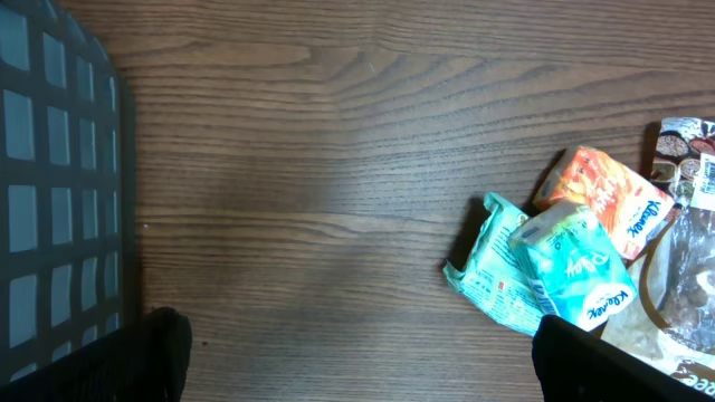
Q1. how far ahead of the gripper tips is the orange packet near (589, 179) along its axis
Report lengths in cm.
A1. 16.3

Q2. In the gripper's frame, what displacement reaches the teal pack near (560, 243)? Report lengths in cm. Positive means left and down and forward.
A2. (-12.3, 4.7, 11.5)

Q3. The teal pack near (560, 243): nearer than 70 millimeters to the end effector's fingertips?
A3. no

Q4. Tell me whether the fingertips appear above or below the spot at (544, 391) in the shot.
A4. above

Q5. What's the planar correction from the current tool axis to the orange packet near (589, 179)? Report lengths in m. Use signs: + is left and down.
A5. (-0.161, 0.024)

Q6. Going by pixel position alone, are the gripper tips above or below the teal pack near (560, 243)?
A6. below

